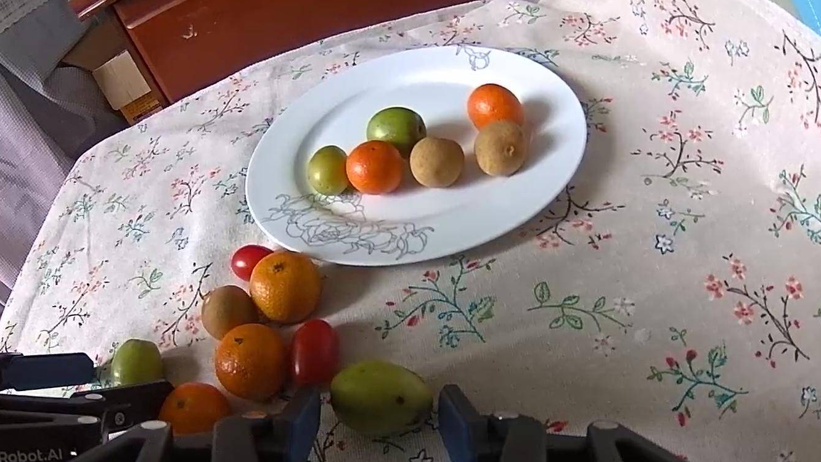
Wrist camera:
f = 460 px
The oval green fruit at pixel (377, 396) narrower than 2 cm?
No.

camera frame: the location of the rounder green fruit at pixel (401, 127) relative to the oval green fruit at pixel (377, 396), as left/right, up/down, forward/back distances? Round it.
1 cm right, then 12 cm up, then 8 cm forward.

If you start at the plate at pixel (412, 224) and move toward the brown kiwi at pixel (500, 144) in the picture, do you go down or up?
Up.

